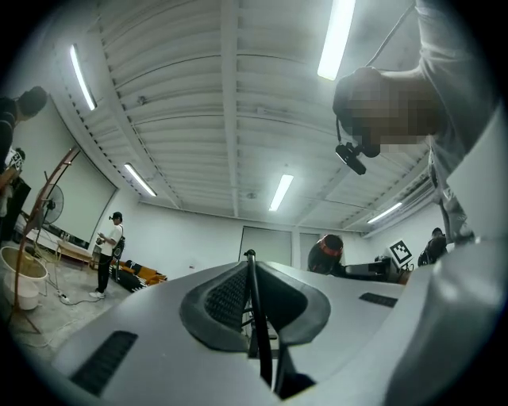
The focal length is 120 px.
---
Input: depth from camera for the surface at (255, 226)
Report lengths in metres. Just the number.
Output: 3.72
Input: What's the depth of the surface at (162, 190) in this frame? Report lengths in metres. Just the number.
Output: 2.70
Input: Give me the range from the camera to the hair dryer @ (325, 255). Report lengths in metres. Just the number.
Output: 0.25
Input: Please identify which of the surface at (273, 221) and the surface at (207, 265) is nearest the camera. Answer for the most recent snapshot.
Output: surface at (207, 265)
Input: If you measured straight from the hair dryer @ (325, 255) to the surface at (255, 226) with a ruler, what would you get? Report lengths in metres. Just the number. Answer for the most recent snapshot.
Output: 3.52
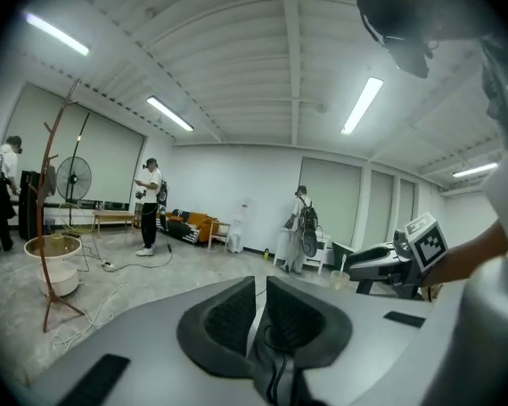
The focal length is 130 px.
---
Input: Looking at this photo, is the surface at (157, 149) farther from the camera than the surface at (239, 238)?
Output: Yes.
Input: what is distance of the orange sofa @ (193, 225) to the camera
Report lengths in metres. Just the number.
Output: 3.05
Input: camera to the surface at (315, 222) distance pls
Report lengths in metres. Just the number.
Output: 2.20
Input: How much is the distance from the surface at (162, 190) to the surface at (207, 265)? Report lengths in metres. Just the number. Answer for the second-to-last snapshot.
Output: 2.31
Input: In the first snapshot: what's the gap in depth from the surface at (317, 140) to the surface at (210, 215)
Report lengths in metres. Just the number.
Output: 2.21
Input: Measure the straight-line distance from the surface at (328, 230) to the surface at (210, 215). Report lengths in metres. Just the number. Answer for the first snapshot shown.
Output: 4.12
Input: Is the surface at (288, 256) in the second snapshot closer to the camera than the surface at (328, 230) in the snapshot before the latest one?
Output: Yes.
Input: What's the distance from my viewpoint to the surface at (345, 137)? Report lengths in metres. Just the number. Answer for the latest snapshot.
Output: 2.43
